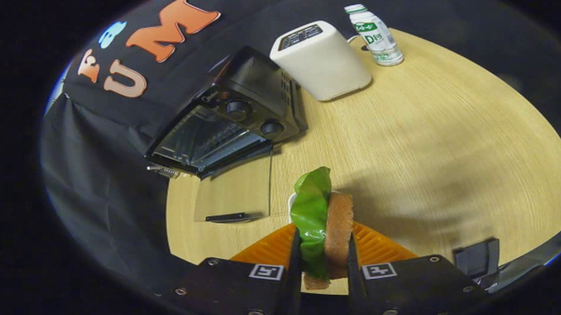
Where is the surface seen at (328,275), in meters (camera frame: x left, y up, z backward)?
(-0.026, -0.089, -0.102)

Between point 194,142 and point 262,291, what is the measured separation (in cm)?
56.0

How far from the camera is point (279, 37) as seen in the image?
0.33 m

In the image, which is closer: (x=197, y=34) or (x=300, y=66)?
(x=300, y=66)

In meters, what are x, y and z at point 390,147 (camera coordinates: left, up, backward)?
(-0.146, 0.016, -0.233)

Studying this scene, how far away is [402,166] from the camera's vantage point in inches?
8.26

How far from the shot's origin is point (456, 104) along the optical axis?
0.18 meters

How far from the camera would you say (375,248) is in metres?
0.09

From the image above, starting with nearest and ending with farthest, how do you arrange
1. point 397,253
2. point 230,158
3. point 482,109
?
point 397,253 < point 482,109 < point 230,158

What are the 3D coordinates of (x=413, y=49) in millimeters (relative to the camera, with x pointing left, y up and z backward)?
(-256, 264, -272)

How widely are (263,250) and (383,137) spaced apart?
0.766ft

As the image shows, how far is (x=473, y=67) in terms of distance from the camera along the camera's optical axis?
0.556ft

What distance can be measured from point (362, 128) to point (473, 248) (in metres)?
0.25

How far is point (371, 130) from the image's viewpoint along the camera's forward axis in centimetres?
26.5

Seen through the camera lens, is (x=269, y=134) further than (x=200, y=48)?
No

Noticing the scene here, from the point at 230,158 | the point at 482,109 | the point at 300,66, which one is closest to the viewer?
the point at 482,109

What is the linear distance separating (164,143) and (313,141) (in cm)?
31.8

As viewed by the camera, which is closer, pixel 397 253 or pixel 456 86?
pixel 397 253

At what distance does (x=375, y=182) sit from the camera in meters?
0.23

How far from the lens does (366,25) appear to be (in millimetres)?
234

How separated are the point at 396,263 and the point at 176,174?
36.32 inches

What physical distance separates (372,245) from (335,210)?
3.6 centimetres

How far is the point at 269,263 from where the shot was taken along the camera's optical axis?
8.6cm
